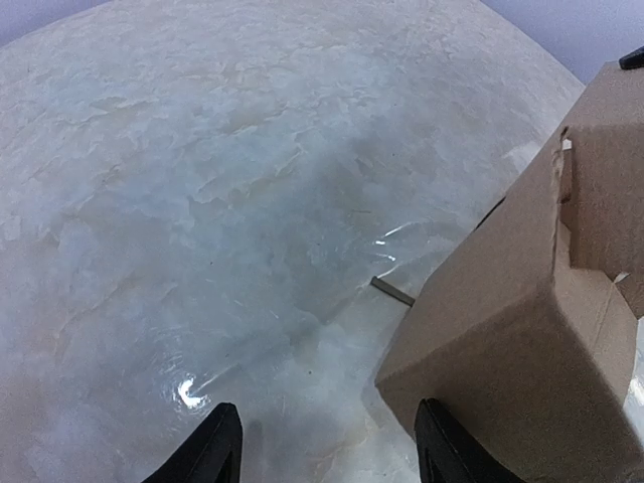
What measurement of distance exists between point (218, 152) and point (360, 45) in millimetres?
198

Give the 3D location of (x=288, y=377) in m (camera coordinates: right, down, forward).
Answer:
(-0.016, 0.063, 0.157)

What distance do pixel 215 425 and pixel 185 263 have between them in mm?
110

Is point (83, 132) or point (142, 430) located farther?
point (83, 132)

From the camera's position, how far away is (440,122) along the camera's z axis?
275 millimetres

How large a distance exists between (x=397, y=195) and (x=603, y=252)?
0.520 ft

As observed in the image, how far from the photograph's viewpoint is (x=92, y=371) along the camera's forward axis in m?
0.136

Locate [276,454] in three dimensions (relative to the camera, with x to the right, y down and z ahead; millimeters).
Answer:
(-21, 95, 139)

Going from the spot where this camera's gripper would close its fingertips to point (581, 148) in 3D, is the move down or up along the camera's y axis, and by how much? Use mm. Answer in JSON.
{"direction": "up", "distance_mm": 75}

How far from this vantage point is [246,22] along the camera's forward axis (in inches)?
11.67

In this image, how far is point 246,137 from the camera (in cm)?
22.1

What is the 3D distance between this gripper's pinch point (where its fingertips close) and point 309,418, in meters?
0.064

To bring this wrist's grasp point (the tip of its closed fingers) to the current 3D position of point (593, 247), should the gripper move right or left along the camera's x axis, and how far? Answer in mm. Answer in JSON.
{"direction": "right", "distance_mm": 68}

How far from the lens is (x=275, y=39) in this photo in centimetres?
28.8

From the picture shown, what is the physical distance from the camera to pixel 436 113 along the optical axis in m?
0.281

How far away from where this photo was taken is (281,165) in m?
0.216

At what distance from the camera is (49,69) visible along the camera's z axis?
0.220 m

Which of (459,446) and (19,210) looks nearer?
(459,446)

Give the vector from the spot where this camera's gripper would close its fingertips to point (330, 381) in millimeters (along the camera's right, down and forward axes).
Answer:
(2, 16, 66)

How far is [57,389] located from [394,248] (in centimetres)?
19.7

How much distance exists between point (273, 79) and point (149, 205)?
14.2 centimetres

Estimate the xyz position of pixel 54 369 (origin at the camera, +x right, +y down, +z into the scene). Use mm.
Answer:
(-130, 62, 130)

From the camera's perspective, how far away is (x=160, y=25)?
273mm

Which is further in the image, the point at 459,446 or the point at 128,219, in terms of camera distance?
the point at 128,219

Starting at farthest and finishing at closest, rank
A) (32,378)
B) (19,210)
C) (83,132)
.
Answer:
1. (83,132)
2. (19,210)
3. (32,378)

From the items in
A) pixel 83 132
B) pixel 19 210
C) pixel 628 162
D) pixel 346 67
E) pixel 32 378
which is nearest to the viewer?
pixel 628 162
